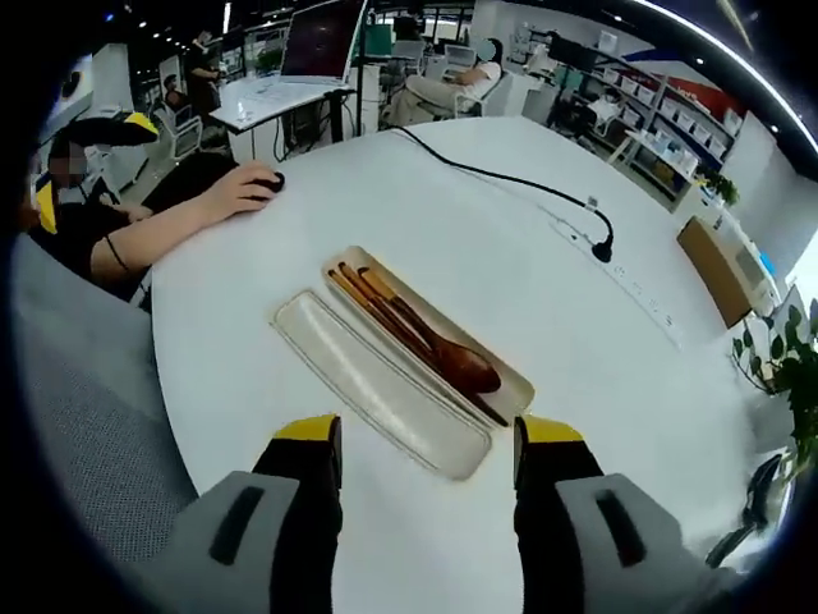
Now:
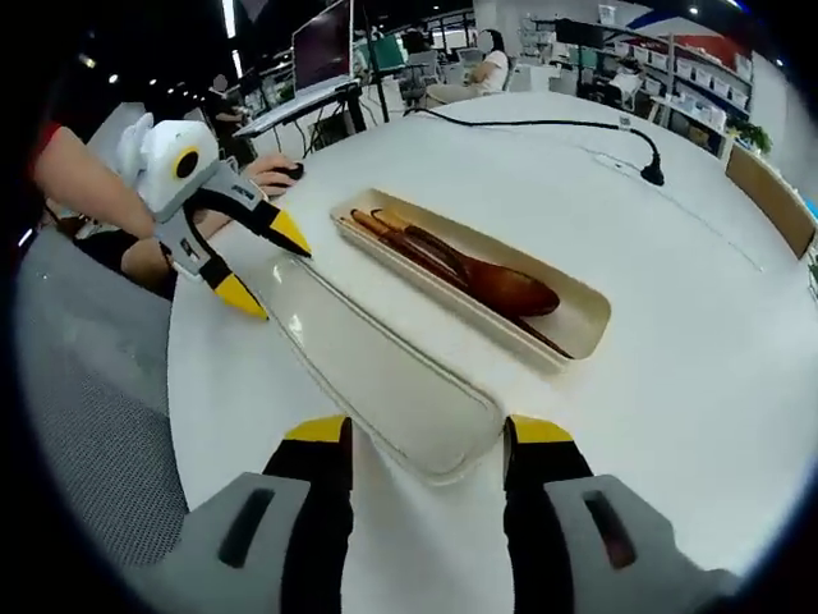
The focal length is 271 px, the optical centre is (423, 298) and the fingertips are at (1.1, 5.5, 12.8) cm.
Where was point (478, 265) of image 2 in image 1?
[446, 344]
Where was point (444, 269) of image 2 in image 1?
[418, 341]
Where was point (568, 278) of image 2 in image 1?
[509, 368]
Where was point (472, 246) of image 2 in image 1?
[442, 325]
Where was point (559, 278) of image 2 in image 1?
[503, 366]
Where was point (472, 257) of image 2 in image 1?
[442, 336]
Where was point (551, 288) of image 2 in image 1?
[496, 371]
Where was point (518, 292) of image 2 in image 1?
[472, 371]
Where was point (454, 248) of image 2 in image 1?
[428, 325]
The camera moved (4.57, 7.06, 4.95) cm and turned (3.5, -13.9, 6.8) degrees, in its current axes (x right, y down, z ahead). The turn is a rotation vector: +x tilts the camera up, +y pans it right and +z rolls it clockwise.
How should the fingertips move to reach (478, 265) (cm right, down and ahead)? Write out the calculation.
In image 1: (446, 344)
Lens distortion: small
Corrected for the turn = (446, 344) rotated by (-3.5, 13.9, -6.8) degrees = (522, 357)
Parallax in y = 357 - 265 = 92 px
Pixels from centre = 357 - 298 = 59 px
Depth = (focal length * move down - pixels from centre * move ahead) / parallax = (271 * 7.06 - 59 * 4.95) / 92 = (1913.26 - 292.05) / 92 = 1621.21 / 92 = 17.6 cm
Right of the camera = (x - centre x) * depth / focal length = (478 - 423) * 17.6 / 271 = 3.6 cm
Down from the camera = (y - centre y) * depth / focal length = (265 - 298) * 17.6 / 271 = -2.1 cm
Offset = (right, down, depth) - fingertips = (3.6, -2.1, 17.6) - (1.1, 5.5, 12.8) = (2.5, -7.6, 4.8) cm
Would the fingertips close on that exact spot? no
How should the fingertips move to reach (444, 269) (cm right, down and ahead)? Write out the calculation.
In image 1: (418, 341)
Lens distortion: small
Corrected for the turn = (418, 341) rotated by (-3.5, 13.9, -6.8) degrees = (491, 356)
Parallax in y = 356 - 269 = 87 px
Pixels from centre = 356 - 298 = 58 px
Depth = (focal length * move down - pixels from centre * move ahead) / parallax = (271 * 7.06 - 58 * 4.95) / 87 = (1913.26 - 287.1) / 87 = 1626.16 / 87 = 18.7 cm
Right of the camera = (x - centre x) * depth / focal length = (444 - 423) * 18.7 / 271 = 1.4 cm
Down from the camera = (y - centre y) * depth / focal length = (269 - 298) * 18.7 / 271 = -2.0 cm
Offset = (right, down, depth) - fingertips = (1.4, -2.0, 18.7) - (1.1, 5.5, 12.8) = (0.3, -7.5, 5.9) cm
Would the fingertips close on that exact spot? no
